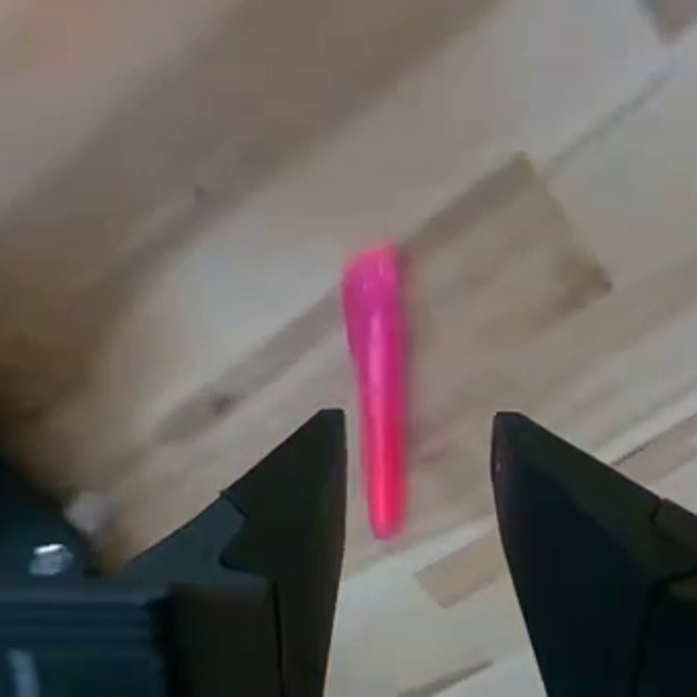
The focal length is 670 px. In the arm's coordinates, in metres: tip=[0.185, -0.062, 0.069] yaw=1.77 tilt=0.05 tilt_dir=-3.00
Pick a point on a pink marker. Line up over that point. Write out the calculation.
Pink marker: at (375, 377)
Going straight down, the gripper lands at: (406, 320)
Gap right in the image ≈ -0.009 m
Gap up in the image ≈ -0.014 m
Image right, in the arm's axes = (cos(yaw), sin(yaw)) = (cos(1.77), sin(1.77)) = (-0.198, 0.980)
Image up, in the arm's axes = (-sin(yaw), cos(yaw)) = (-0.980, -0.198)
Move = gap right · image right + gap up · image up = -0.009 · (-0.198, 0.980) + (-0.014) · (-0.980, -0.198) = (0.016, -0.006) m
Target = tip + move = (0.185, -0.062) + (0.016, -0.006) = (0.201, -0.068) m
Length of the move = √(0.016² + (-0.006)²) = 0.017 m
Lined up to begin with (within 0.02 m)? 0.017 < 0.02, so yes
